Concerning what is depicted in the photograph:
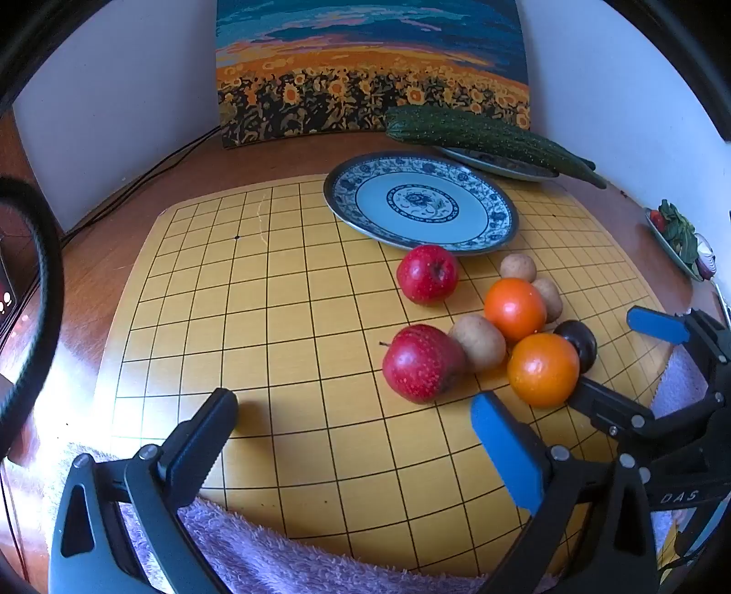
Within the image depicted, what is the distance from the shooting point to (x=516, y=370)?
0.101 metres

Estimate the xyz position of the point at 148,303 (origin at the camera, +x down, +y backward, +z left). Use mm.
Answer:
(-5, -146, 134)

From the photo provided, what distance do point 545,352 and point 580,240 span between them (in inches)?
7.16

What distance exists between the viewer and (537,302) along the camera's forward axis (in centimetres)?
11.1

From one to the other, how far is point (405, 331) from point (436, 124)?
0.223 metres

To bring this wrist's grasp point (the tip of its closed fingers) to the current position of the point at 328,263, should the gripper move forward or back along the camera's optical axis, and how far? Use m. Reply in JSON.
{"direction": "forward", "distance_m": 0.032}

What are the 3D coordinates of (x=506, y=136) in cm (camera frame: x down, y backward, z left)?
(-17.7, -21.0, -15.4)

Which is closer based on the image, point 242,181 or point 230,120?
point 242,181

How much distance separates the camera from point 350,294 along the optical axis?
0.488ft

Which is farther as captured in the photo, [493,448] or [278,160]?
[278,160]

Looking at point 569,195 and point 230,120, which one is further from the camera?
point 230,120

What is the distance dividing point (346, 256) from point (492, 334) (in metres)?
0.097

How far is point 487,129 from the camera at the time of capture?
8.33 inches

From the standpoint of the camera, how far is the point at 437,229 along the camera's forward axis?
0.178m

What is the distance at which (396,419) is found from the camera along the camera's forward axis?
10.9 cm

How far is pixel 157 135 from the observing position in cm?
29.0

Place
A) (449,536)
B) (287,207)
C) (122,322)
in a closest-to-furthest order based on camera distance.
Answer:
(449,536)
(122,322)
(287,207)

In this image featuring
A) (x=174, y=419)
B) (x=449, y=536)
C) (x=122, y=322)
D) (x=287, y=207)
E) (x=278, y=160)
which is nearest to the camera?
(x=449, y=536)

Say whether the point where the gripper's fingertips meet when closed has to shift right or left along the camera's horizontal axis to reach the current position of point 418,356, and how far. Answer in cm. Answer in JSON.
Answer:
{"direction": "right", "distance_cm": 2.3}

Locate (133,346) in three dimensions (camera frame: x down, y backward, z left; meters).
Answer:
(0.021, -0.127, 0.131)

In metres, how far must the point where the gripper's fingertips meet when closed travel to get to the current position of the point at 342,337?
0.023

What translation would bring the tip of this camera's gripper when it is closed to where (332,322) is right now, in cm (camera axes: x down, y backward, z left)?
(-2.9, -0.7, 1.0)

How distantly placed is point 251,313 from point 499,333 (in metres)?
0.121

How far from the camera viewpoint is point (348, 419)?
0.358 ft

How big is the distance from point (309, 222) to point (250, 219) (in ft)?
0.158

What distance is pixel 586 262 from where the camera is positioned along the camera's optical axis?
6.79 inches

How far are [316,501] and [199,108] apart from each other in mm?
509
